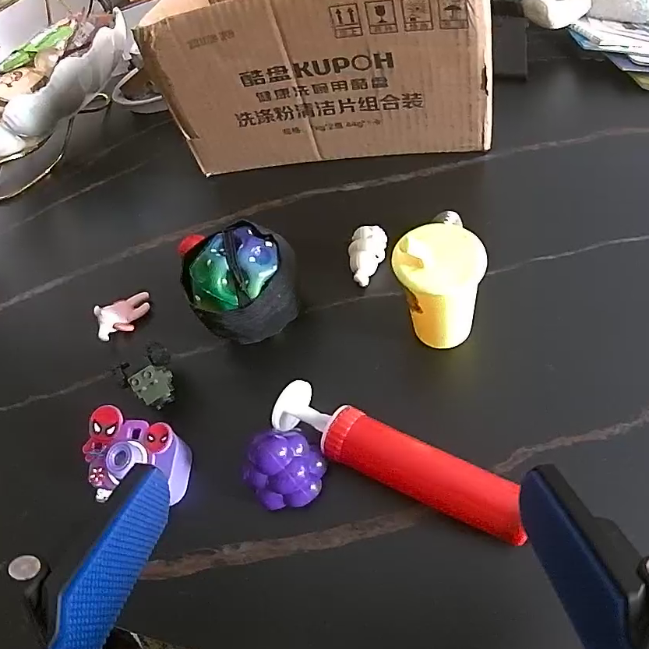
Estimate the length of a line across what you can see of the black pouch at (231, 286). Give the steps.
Physical size ≈ 5.8 cm
Endpoints: (189, 301), (294, 266)
Size in the image = √((294 − 189)² + (301 − 266)²) = 111 px
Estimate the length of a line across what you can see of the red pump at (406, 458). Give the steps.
Physical size ≈ 2.4 cm
Endpoints: (392, 489), (416, 438)
Size in the image = √((416 − 392)² + (489 − 438)²) = 56 px
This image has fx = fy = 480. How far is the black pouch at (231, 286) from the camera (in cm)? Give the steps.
Depth = focal length × physical size / size in the image = 480 × 5.8 / 111 = 25.1 cm
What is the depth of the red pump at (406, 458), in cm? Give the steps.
Depth = focal length × physical size / size in the image = 480 × 2.4 / 56 = 20.6 cm
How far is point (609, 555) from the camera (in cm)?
7.1
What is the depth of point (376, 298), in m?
0.28
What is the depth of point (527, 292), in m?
0.26
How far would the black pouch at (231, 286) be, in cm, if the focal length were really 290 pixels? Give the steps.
Depth = focal length × physical size / size in the image = 290 × 5.8 / 111 = 15.2 cm
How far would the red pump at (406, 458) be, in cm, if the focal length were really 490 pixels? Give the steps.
Depth = focal length × physical size / size in the image = 490 × 2.4 / 56 = 21.0 cm
